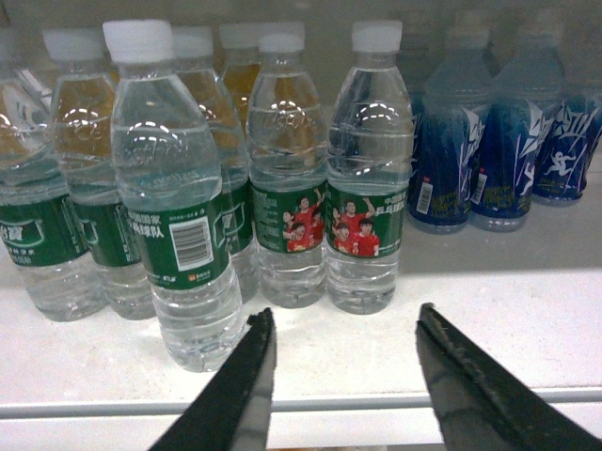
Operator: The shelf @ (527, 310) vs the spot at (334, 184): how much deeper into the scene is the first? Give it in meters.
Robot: Something like 0.051 m.
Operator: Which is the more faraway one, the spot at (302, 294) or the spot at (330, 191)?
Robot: Probably the spot at (302, 294).
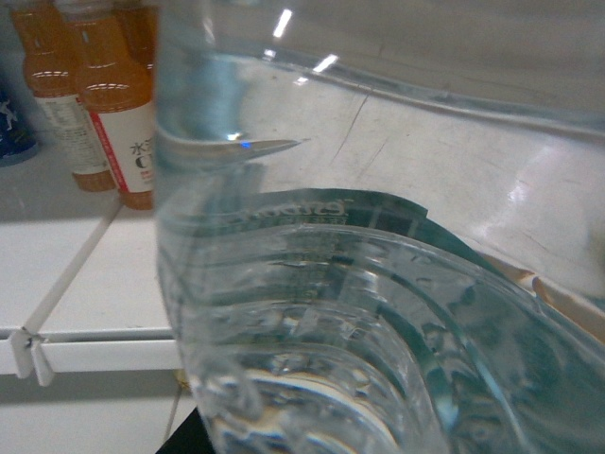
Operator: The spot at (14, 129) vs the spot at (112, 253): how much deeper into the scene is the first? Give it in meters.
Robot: Something like 0.131 m.
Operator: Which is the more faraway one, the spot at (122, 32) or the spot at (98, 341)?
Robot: Probably the spot at (122, 32).
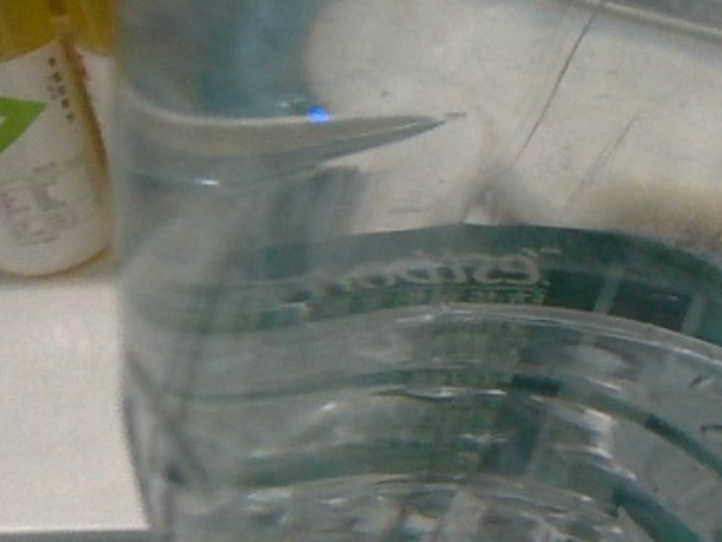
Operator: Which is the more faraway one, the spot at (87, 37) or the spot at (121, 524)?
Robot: Probably the spot at (87, 37).
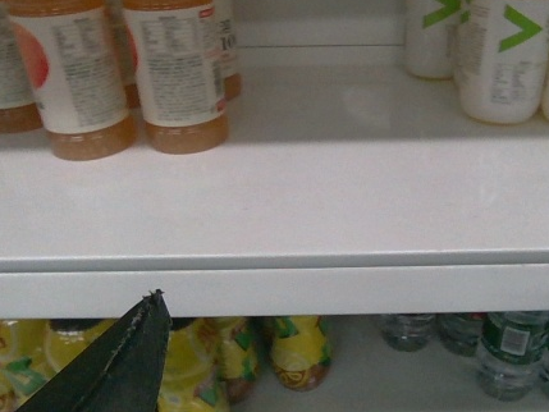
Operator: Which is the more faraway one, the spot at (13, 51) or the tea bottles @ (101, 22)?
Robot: Probably the spot at (13, 51).
